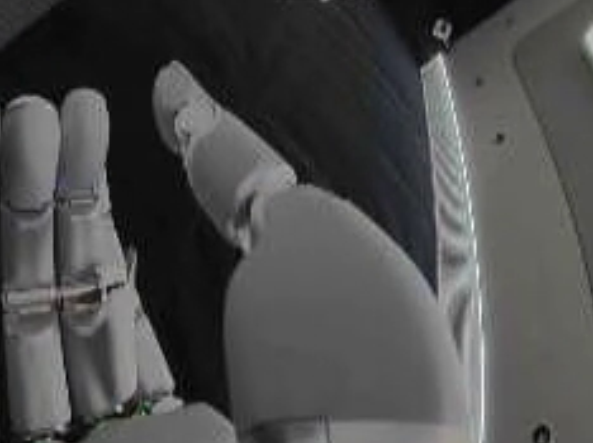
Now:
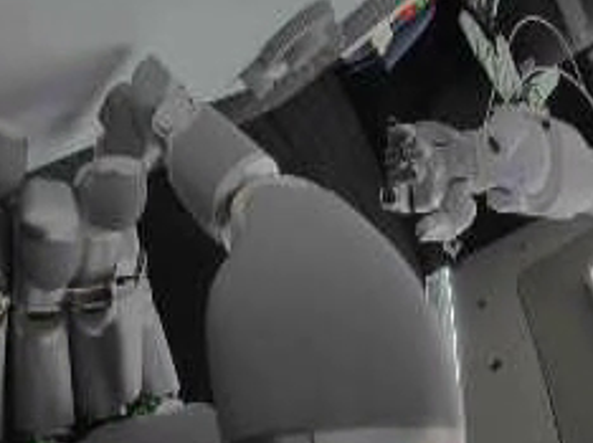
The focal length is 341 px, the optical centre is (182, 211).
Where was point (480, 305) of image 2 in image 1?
[477, 83]
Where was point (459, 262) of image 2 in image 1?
[452, 45]
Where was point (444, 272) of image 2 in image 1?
[438, 59]
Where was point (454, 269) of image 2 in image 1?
[448, 54]
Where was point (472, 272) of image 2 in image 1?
[466, 53]
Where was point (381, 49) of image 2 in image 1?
out of view
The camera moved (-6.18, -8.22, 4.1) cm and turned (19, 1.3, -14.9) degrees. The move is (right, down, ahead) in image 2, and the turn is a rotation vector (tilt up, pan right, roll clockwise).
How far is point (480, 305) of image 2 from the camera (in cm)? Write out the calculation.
Same point in image 1: (477, 83)
Lens distortion: too large to triangulate
Estimated depth: about 177.0 cm
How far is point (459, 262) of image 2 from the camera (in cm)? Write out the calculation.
Same point in image 1: (452, 45)
Lens distortion: too large to triangulate
Estimated depth: about 222.6 cm
